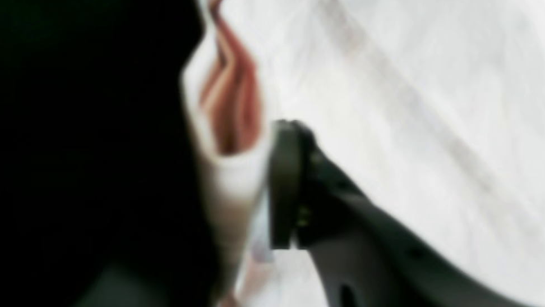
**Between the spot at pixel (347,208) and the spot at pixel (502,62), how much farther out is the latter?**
4.1 inches.

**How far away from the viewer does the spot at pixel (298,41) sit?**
5.4 inches.

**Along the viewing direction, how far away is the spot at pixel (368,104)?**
5.6 inches.

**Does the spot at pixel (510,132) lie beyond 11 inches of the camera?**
No.

